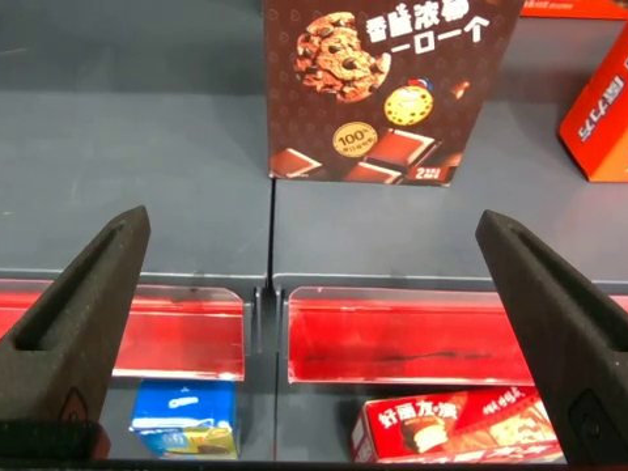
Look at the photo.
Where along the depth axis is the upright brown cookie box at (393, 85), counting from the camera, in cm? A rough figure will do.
18 centimetres
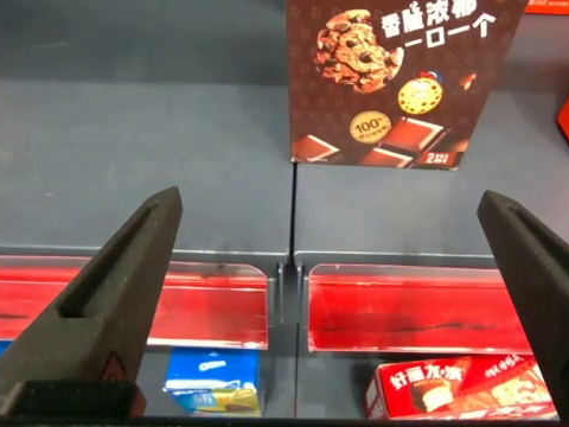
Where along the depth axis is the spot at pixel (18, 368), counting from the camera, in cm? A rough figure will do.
7 centimetres
